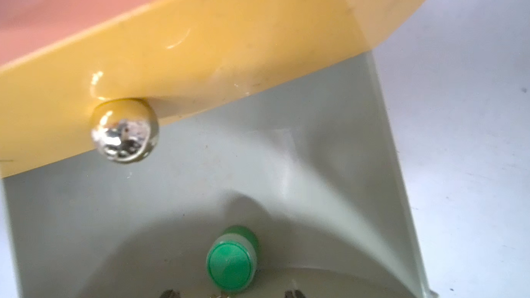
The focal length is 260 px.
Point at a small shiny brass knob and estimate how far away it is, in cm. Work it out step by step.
Pixel: (125, 124)
Endpoints: (124, 99), (124, 163)
Size in the image = 163 - 99 = 64 px
Actual size ≈ 2.0 cm
Depth = focal length * actual size / size in the image = 260 * 2.0 / 64 = 8.1 cm
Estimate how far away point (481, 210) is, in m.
0.196
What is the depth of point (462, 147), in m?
0.198
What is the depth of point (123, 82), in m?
0.070
